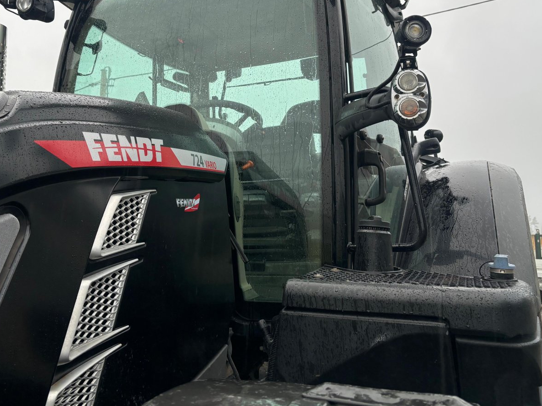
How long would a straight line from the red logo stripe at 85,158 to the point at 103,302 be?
Close to 45.9 cm.
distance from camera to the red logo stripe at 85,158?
It's 255.2 cm away.
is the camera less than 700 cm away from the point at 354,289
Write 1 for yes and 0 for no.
1
